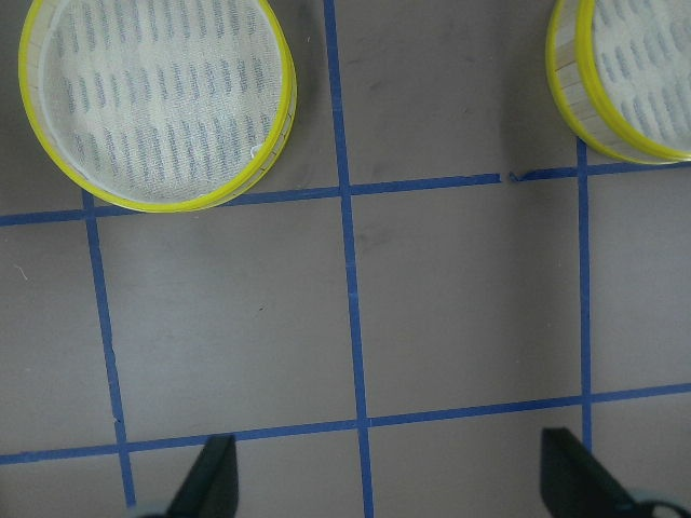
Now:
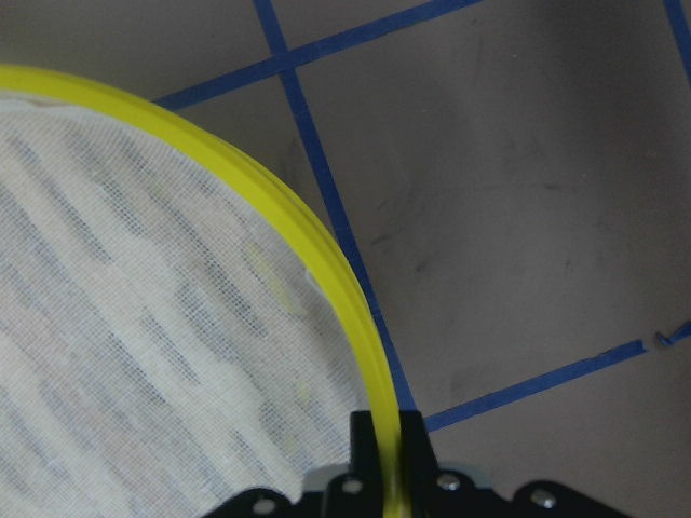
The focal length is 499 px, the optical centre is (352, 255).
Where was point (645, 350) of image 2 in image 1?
[500, 181]
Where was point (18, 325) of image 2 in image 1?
out of view
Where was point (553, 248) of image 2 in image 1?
[460, 99]
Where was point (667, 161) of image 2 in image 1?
[545, 63]
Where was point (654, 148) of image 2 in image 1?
[539, 53]
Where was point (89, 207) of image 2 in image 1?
out of view
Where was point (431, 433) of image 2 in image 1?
[352, 196]
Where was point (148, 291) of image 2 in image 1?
out of view
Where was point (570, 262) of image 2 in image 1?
[468, 111]
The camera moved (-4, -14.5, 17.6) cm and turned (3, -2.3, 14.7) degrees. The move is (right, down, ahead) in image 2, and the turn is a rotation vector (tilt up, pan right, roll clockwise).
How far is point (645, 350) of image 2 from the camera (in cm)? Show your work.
In image 1: (500, 181)
Lens distortion: small
With the camera's turn undone = (500, 181) rotated by (-3, 2.3, -14.7) degrees = (500, 169)
Disparity in y = 169 - 350 = -181 px
Pixels from centre = 169 - 255 = -86 px
Depth = (focal length * move down - pixels from centre * move ahead) / disparity = (499 * (-14.5) - (-86) * 17.6) / (-181) = (-7235.5 - (-1513.6)) / (-181) = -5721.9 / (-181) = 31.6 cm
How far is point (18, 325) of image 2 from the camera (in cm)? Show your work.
In image 1: out of view, so can't triangulate
Estimated depth: about 16.0 cm
